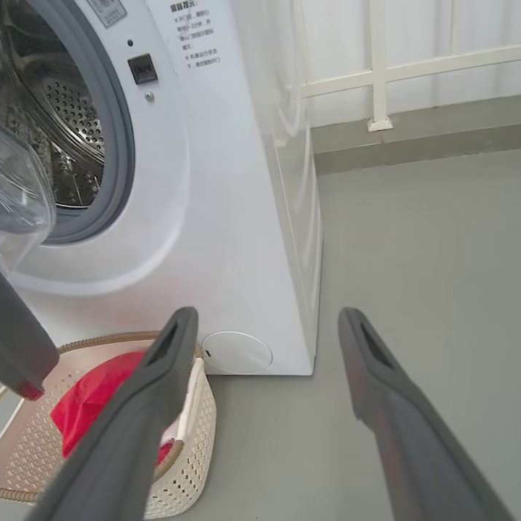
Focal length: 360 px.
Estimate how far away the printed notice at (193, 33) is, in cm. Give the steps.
True span ≈ 3.1 cm
Endpoints: (177, 37), (214, 29)
Span in pixels = √((214 - 177)² + (37 - 29)²) = 38 px
Depth = focal length × true span / span in pixels = 360 × 3.1 / 38 = 29.4 cm
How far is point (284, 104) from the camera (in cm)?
44.5
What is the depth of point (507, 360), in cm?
52.7
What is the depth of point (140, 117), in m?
0.351
